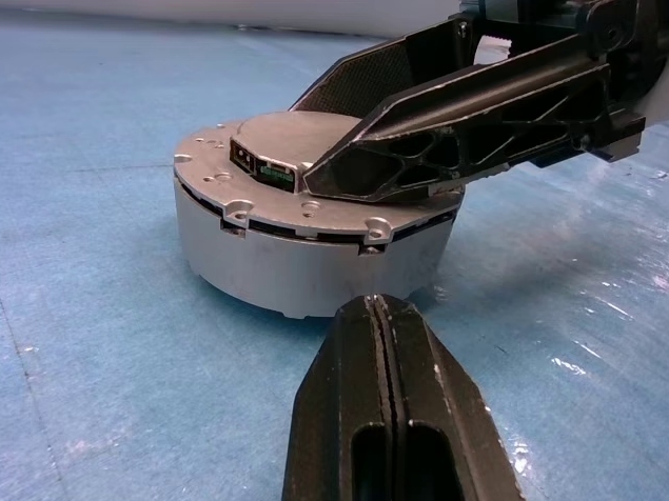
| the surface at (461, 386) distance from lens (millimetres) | 65 |
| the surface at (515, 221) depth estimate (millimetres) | 217 |
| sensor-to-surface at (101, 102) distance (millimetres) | 266 |
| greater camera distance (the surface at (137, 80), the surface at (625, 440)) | surface at (137, 80) |
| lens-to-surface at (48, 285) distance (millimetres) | 121 |
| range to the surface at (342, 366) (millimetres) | 68 |
